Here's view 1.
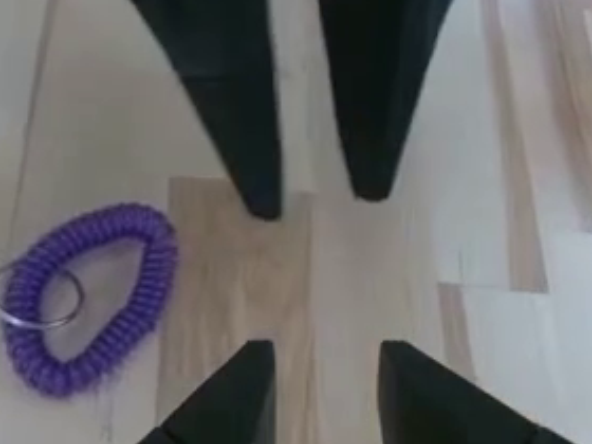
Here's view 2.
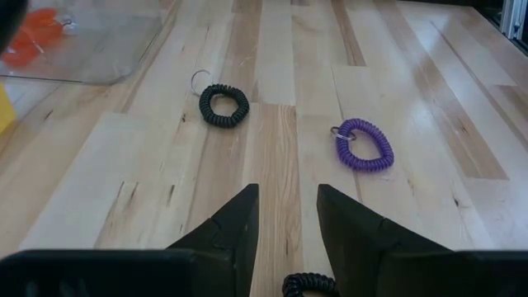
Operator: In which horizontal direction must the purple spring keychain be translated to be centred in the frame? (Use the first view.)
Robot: right
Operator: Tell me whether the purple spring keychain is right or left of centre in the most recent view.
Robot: right
